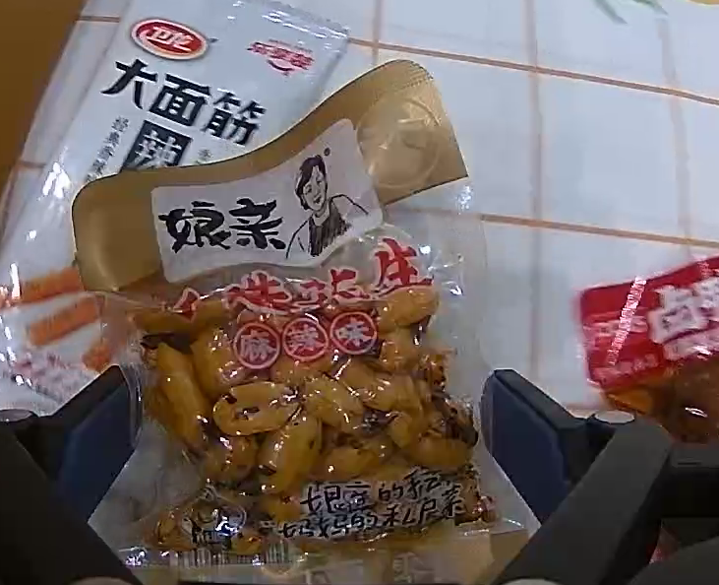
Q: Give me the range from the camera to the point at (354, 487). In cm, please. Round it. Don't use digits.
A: Thirteen centimetres.
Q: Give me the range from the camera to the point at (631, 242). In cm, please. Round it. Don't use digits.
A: Twenty centimetres.
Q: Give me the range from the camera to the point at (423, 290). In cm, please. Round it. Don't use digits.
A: Fourteen centimetres.
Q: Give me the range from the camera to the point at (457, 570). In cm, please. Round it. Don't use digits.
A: Fourteen centimetres.
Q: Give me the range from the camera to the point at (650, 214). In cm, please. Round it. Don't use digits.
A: Twenty centimetres.
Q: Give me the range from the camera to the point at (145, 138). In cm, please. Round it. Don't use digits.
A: Eighteen centimetres.
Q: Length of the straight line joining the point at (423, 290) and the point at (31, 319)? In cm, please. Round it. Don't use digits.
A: Ten centimetres.
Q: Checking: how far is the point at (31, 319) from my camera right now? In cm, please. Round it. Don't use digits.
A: Seventeen centimetres.
